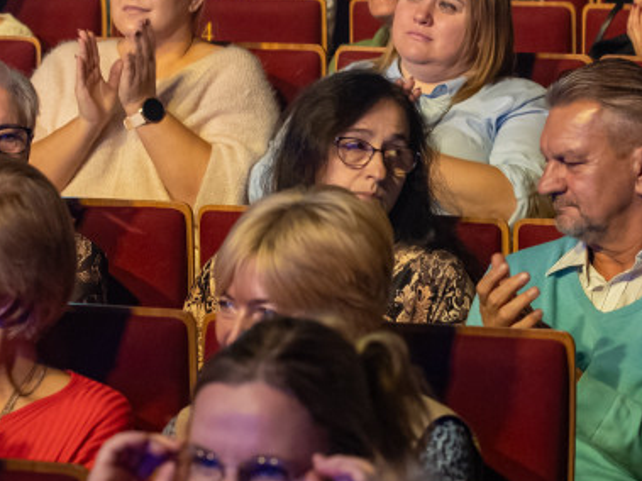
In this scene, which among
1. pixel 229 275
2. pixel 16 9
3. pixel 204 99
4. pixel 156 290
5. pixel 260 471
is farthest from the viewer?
pixel 16 9

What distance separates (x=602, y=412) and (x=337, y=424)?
2.36ft

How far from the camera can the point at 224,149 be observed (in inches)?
138

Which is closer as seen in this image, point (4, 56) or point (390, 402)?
point (390, 402)

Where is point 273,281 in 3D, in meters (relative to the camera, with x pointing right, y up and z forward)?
(-0.05, -0.05, 2.06)

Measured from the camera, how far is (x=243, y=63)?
3634 millimetres

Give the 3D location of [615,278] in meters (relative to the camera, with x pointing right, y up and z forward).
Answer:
(0.41, -0.05, 2.45)

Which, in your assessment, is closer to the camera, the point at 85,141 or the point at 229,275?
the point at 229,275

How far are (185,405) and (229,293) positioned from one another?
358 mm

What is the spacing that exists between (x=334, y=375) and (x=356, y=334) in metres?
0.28

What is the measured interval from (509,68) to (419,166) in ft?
2.76

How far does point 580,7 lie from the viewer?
470 cm

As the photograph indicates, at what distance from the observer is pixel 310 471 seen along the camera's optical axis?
1612mm

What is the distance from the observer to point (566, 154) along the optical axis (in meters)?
2.46

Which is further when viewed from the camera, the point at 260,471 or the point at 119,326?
the point at 119,326

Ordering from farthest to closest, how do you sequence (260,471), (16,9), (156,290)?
1. (16,9)
2. (156,290)
3. (260,471)

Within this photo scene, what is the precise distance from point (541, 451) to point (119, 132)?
156cm

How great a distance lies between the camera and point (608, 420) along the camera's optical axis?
230cm

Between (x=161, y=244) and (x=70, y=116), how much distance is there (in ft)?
2.50

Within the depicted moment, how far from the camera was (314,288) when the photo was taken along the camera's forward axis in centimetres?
205

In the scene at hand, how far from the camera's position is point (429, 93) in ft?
11.2

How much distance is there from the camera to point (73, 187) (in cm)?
356

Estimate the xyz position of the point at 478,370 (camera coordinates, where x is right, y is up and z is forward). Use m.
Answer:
(0.20, -0.16, 2.22)
